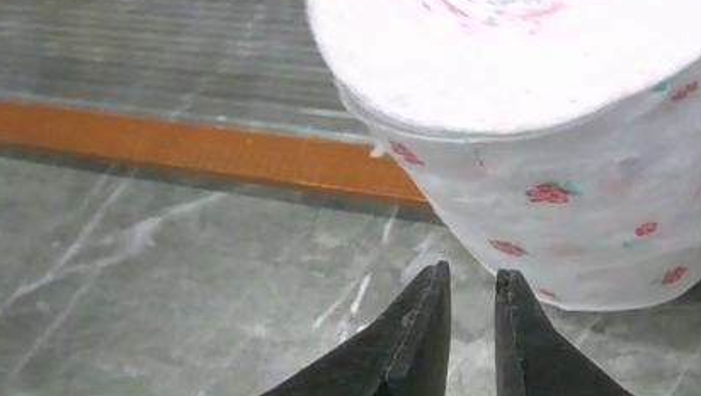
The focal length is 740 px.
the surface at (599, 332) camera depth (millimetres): 251
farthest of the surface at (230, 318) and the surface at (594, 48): surface at (230, 318)
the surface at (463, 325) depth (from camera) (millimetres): 273
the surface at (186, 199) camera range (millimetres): 350
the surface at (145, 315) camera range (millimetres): 336
